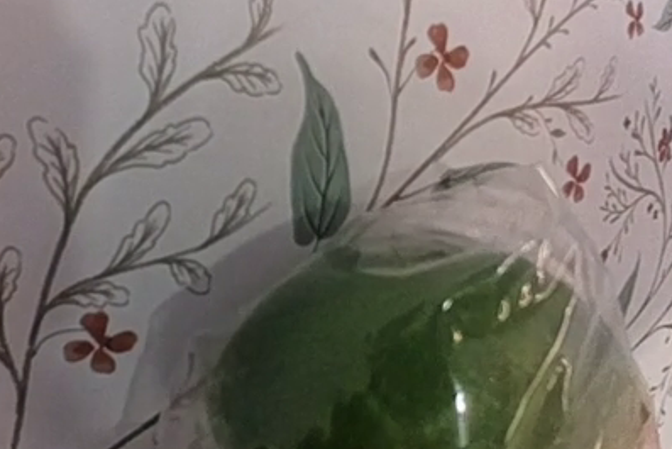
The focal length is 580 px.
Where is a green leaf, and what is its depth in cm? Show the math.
Location: (320, 163)
Opposite edges: (321, 83), (321, 239)
Size in pixels = 239 - 83 = 156 px
True size ≈ 3.0 cm
Distance = focal length × true size / size in pixels = 580 × 3.0 / 156 = 11.2 cm
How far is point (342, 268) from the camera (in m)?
0.10
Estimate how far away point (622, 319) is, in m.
0.17
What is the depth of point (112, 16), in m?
0.08
